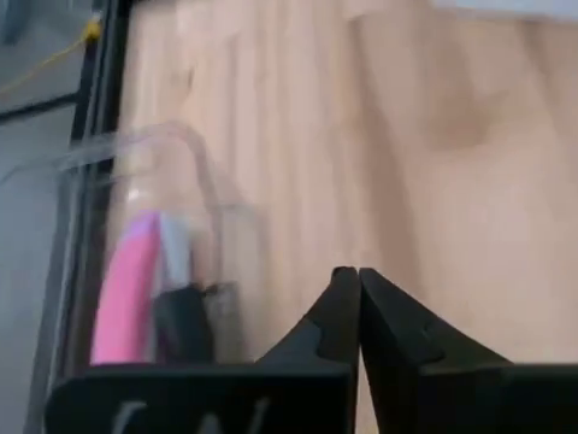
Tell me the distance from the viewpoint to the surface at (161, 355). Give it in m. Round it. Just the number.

0.26

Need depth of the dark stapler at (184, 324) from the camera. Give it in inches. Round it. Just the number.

10

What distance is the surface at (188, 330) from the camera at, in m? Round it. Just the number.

0.25

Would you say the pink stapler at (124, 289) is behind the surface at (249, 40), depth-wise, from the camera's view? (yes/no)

No.

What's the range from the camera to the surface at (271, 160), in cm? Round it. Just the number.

34

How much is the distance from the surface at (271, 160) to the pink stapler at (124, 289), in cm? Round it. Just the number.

15

